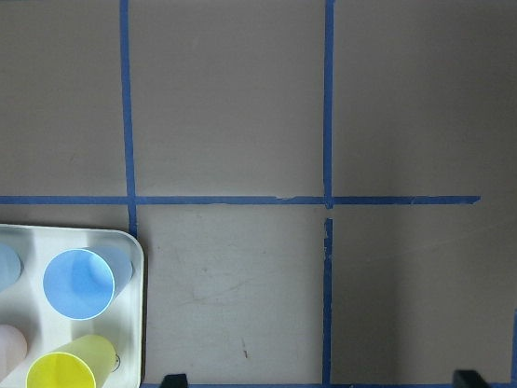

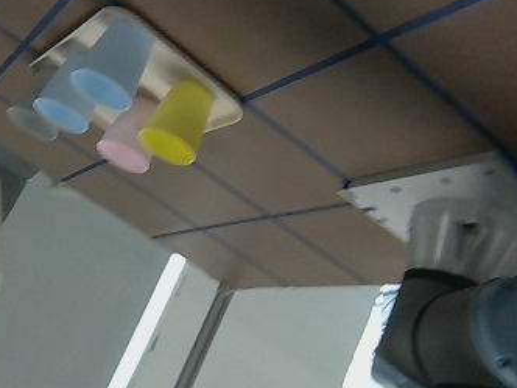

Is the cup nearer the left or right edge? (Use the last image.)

Left

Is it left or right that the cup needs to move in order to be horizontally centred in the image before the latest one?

Right

